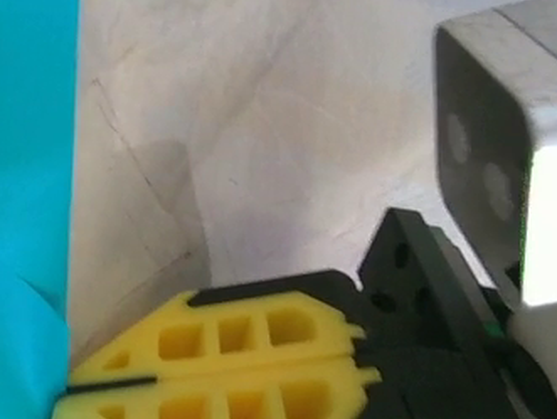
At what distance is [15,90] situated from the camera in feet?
0.349

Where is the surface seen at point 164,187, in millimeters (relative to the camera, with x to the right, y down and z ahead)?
(-26, -5, 151)

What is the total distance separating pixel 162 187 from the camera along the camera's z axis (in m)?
0.150

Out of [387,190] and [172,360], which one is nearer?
[172,360]

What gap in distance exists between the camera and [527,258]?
113mm

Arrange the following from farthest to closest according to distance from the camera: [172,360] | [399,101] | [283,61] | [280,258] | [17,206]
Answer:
[399,101] → [280,258] → [283,61] → [172,360] → [17,206]

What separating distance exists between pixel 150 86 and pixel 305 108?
70 millimetres

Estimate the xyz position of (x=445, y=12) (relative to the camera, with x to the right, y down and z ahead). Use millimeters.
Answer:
(63, -76, 272)

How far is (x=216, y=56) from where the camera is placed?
0.502 feet

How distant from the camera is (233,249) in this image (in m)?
0.186

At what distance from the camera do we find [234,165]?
0.174 m

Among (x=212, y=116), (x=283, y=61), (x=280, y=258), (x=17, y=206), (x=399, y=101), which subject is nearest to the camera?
(x=17, y=206)

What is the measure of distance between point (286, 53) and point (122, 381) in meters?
0.096

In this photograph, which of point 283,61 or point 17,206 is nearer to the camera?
point 17,206

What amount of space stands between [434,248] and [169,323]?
0.066 m

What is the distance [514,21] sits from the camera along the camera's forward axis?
12.0 cm

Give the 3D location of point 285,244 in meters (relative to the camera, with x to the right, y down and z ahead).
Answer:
(0.002, 0.011, 0.213)

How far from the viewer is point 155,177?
0.482 ft

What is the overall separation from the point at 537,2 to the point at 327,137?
9.7 centimetres

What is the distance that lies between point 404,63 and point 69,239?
0.535ft

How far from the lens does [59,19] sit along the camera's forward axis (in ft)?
0.361

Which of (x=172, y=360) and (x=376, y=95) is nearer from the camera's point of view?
(x=172, y=360)

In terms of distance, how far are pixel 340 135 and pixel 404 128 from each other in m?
0.058
